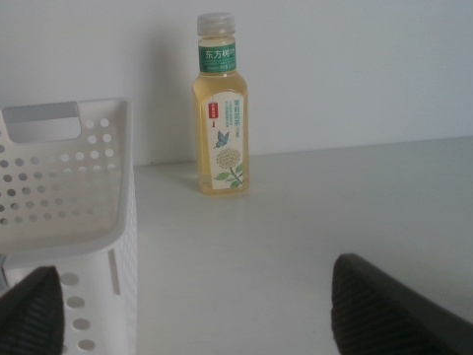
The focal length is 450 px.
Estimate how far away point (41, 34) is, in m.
0.559
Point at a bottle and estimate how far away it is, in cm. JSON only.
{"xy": [219, 88], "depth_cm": 48.5}
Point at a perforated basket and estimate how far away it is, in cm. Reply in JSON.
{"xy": [8, 185], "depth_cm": 47.0}
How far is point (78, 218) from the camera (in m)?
0.491
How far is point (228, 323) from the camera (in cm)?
35.6
